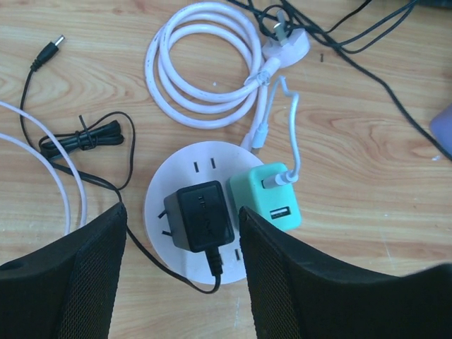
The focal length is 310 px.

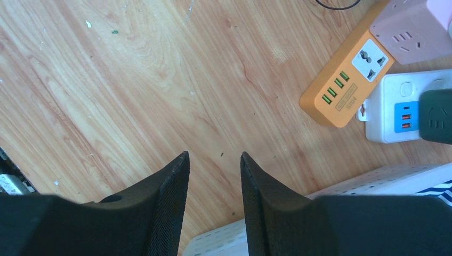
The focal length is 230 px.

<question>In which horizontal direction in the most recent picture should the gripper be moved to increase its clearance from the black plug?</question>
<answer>Left.</answer>
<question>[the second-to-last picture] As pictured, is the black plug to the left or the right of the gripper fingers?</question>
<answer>Left.</answer>
